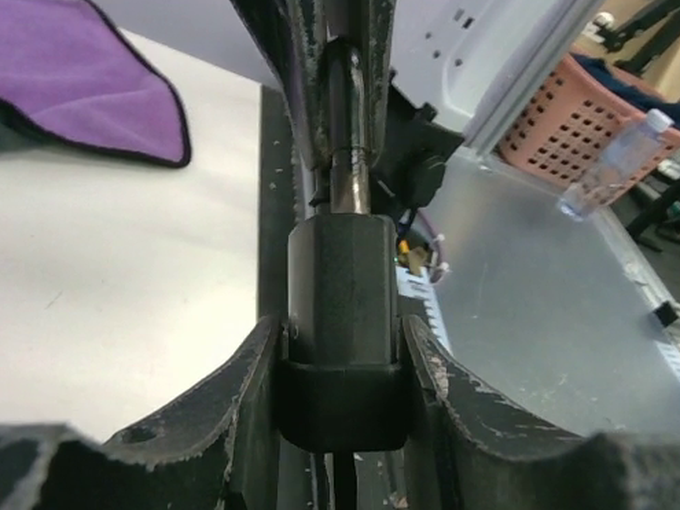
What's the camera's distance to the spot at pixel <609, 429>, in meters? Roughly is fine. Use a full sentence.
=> From where the picture was taken, the spot at pixel <609, 429> is about 0.48 meters away.
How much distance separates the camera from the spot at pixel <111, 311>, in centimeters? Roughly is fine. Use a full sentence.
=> Measured from the camera, the spot at pixel <111, 311> is 34 centimeters away.
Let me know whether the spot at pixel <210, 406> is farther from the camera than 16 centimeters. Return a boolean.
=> False
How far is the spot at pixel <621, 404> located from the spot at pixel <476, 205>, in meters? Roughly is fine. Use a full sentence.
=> Taking depth into account, the spot at pixel <621, 404> and the spot at pixel <476, 205> are 0.29 meters apart.
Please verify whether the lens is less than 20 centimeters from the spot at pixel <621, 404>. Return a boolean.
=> False
